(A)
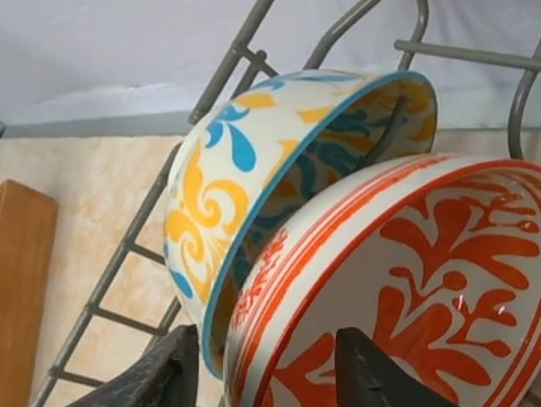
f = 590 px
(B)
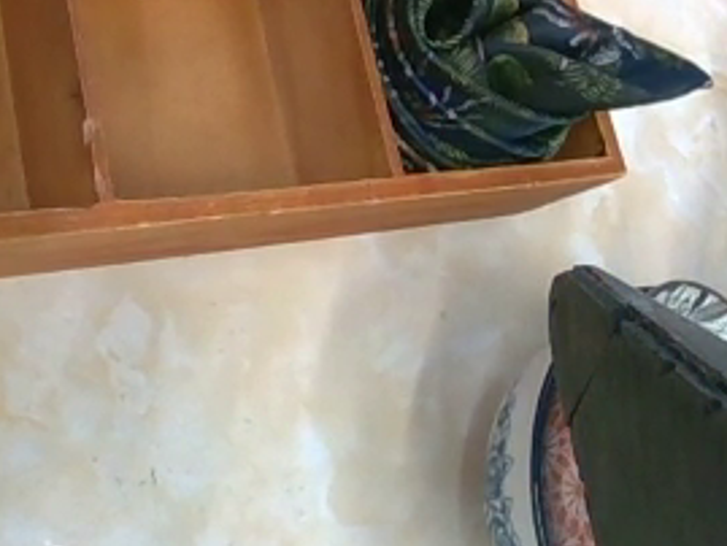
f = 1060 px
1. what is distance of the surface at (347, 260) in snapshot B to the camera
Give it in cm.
32.7 cm.
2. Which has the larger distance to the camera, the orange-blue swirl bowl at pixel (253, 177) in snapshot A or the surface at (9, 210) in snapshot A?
The surface at (9, 210) in snapshot A.
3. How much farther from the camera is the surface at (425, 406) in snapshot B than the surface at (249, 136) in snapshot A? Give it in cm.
16.7 cm.
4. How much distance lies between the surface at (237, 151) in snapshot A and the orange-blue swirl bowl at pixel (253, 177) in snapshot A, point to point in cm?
1.3 cm.
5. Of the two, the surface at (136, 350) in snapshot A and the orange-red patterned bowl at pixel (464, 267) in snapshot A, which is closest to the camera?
The orange-red patterned bowl at pixel (464, 267) in snapshot A.
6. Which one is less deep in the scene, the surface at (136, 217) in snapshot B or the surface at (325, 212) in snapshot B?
The surface at (136, 217) in snapshot B.
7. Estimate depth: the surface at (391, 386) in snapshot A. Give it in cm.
9.8 cm.
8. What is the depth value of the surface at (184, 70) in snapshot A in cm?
42.7 cm.
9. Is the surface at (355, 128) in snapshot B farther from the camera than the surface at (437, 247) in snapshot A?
Yes.
